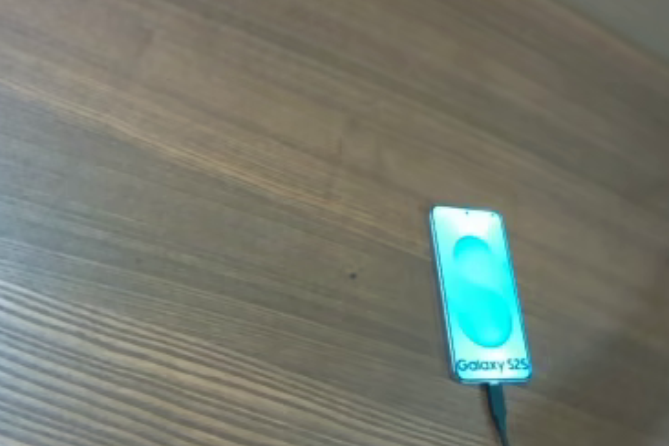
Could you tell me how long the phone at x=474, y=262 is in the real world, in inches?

5.6 in.

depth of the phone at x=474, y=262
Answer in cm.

47.9 cm.

